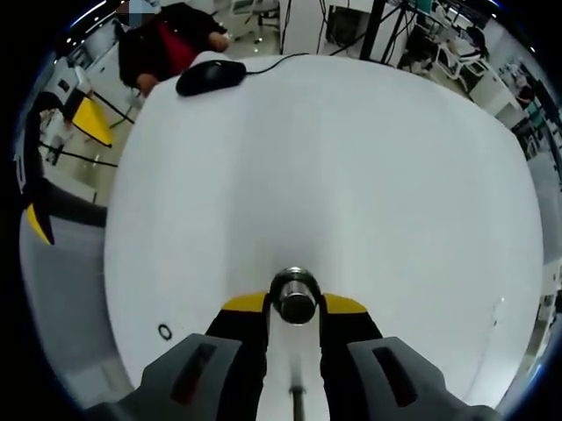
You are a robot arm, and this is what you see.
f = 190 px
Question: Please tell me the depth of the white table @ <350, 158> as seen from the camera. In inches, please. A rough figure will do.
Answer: 7 in.

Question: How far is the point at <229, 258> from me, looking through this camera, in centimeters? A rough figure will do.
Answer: 15 cm.

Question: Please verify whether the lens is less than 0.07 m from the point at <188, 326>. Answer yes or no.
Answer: No.

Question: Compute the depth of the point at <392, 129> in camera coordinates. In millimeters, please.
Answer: 184 mm.

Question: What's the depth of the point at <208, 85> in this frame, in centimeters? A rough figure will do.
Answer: 19 cm.

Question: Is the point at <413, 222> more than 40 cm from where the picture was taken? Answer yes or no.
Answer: No.

